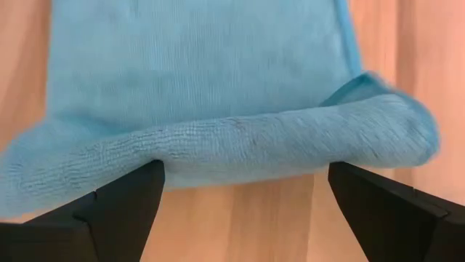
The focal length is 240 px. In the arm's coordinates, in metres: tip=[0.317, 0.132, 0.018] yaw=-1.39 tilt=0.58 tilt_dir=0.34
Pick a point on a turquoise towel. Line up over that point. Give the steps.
Turquoise towel: pixel (194, 84)
Going straight down, the gripper lands at: (255, 172)
Offset right in the picture ≈ -0.039 m
Offset up in the picture ≈ 0.056 m
Picture right, in the arm's axes = (cos(yaw), sin(yaw)) = (cos(-1.39), sin(-1.39)) = (0.180, -0.984)
Picture up, in the arm's axes = (-sin(yaw), cos(yaw)) = (0.984, 0.180)
Move = offset right × picture right + offset up × picture up = -0.039 × (0.180, -0.984) + 0.056 × (0.984, 0.180) = (0.048, 0.048) m
New position = tip + move = (0.317, 0.132) + (0.048, 0.048) = (0.365, 0.180) m
Distance to move = √(0.048² + 0.048²) = 0.068 m
Lined up before the move (within 0.02 m)? 0.068 ≥ 0.02, so no
